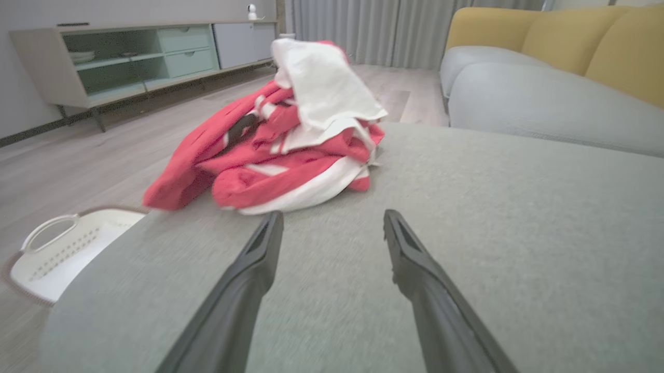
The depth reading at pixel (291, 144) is 9.1 inches.
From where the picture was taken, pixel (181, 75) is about 67.2 inches away.
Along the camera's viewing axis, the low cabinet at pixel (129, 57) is 54.5 inches out.
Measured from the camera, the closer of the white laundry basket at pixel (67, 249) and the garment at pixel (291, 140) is the garment.
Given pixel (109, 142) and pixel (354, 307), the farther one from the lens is pixel (109, 142).
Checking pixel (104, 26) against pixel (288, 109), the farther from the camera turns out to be pixel (104, 26).
